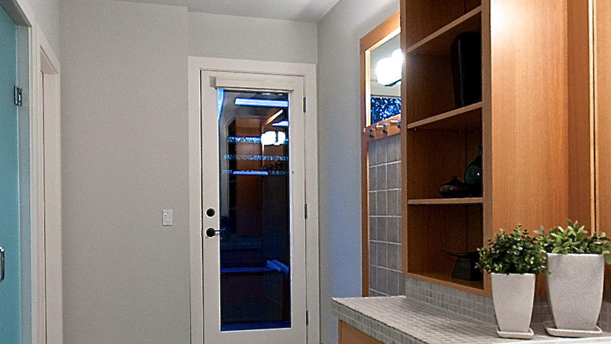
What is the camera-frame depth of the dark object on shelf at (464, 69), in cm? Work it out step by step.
Opposite edges: (466, 32), (465, 105)
Actual size across the view ≈ 26.4 cm
Size in the image = sqrt((466 - 465)^2 + (105 - 32)^2) = 73 px
Focal length ≈ 630 px
Depth = focal length * actual size / size in the image = 630 * 26.4 / 73 = 227.8 cm
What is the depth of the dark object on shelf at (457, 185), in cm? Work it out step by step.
Opposite edges: (438, 188), (481, 185)
Actual size across the view ≈ 16.0 cm
Size in the image = sqrt((481 - 438)^2 + (188 - 185)^2) = 43 px
Depth = focal length * actual size / size in the image = 630 * 16.0 / 43 = 234.4 cm
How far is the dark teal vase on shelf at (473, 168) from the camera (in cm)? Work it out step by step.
Opposite edges: (480, 147), (480, 196)
Actual size across the view ≈ 18.2 cm
Size in the image = 196 - 147 = 49 px
Depth = focal length * actual size / size in the image = 630 * 18.2 / 49 = 234.0 cm
